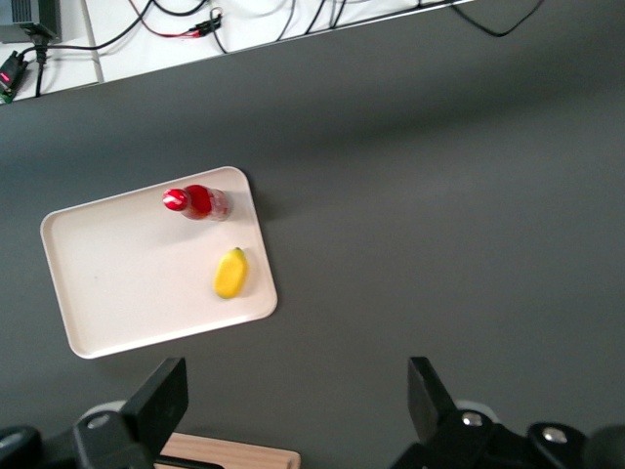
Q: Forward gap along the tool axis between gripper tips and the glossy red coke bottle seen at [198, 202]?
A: The gripper's remaining advance to be level with the glossy red coke bottle seen at [198, 202] is 35.9 cm.
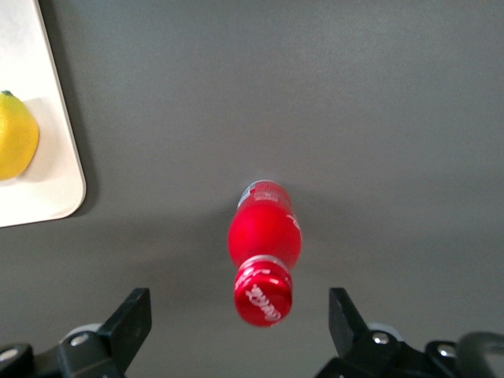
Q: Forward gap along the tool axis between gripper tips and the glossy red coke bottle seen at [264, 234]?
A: The gripper's remaining advance to be level with the glossy red coke bottle seen at [264, 234] is 2.6 cm.
